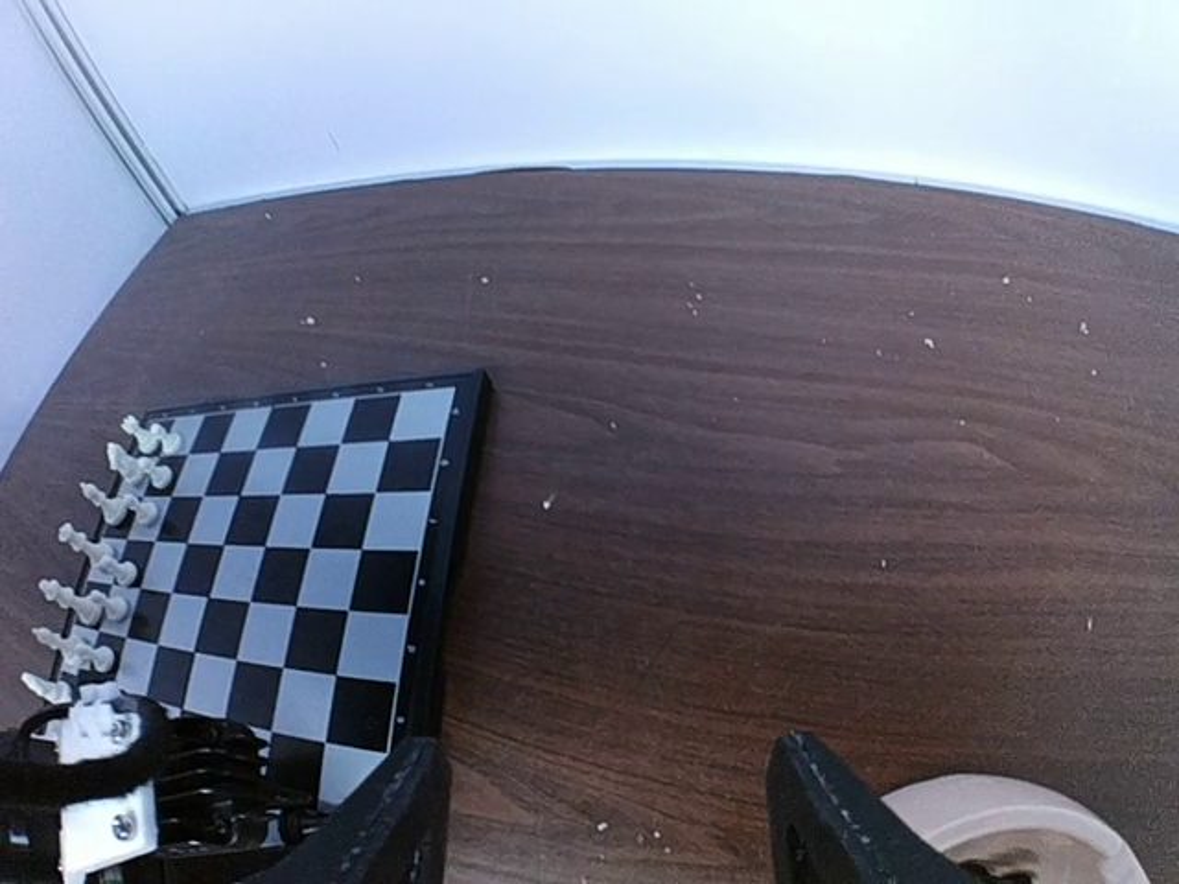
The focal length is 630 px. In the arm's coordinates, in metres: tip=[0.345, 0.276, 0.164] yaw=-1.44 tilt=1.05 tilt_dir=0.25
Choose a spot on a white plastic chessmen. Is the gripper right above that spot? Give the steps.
White plastic chessmen: at (153, 437)
Going straight down, the gripper lands at: (686, 803)
Gap right in the picture ≈ -0.341 m
Gap up in the picture ≈ 0.201 m
Picture right, in the arm's axes = (cos(yaw), sin(yaw)) = (cos(-1.44), sin(-1.44)) = (0.130, -0.991)
Picture up, in the arm's axes = (-sin(yaw), cos(yaw)) = (0.991, 0.130)
Move = gap right · picture right + gap up · picture up = -0.341 · (0.130, -0.991) + 0.201 · (0.991, 0.130) = (0.155, 0.364) m
Goal = tip + move = (0.345, 0.276) + (0.155, 0.364) = (0.500, 0.640) m
Length of the move = √(0.155² + 0.364²) = 0.396 m
Lined up (within 0.02 m)? 0.396 ≥ 0.02, so no
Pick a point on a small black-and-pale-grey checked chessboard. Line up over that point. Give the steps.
Small black-and-pale-grey checked chessboard: at (297, 557)
Going straight down, the gripper lands at: (686, 803)
Gap right in the picture ≈ -0.185 m
Gap up in the picture ≈ 0.111 m
Picture right, in the arm's axes = (cos(yaw), sin(yaw)) = (cos(-1.44), sin(-1.44)) = (0.130, -0.991)
Picture up, in the arm's axes = (-sin(yaw), cos(yaw)) = (0.991, 0.130)
Move = gap right · picture right + gap up · picture up = -0.185 · (0.130, -0.991) + 0.111 · (0.991, 0.130) = (0.086, 0.198) m
Goal = tip + move = (0.345, 0.276) + (0.086, 0.198) = (0.431, 0.474) m
Length of the move = √(0.086² + 0.198²) = 0.216 m
Lined up to begin with (within 0.02 m)? 0.216 ≥ 0.02, so no
